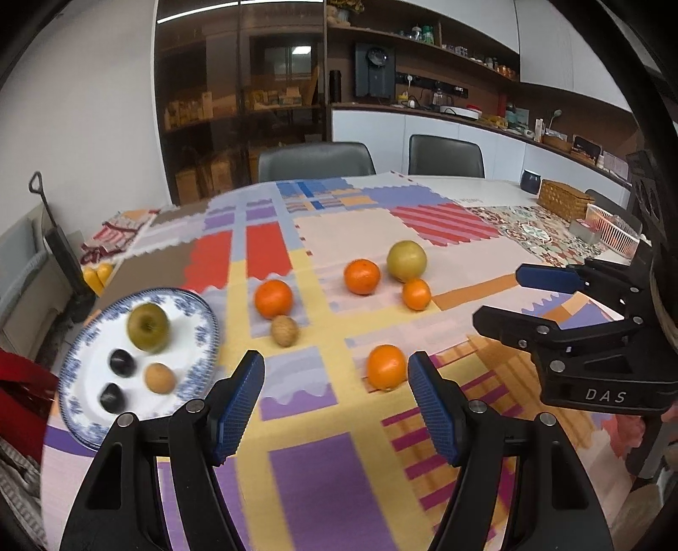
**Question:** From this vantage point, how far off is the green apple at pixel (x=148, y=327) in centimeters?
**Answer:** About 19.9 centimetres

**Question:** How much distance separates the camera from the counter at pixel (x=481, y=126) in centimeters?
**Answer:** About 122.4 centimetres

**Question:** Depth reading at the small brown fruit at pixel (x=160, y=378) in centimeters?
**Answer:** About 17.2 centimetres

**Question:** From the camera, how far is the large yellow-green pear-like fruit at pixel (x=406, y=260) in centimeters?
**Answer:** About 28.5 centimetres

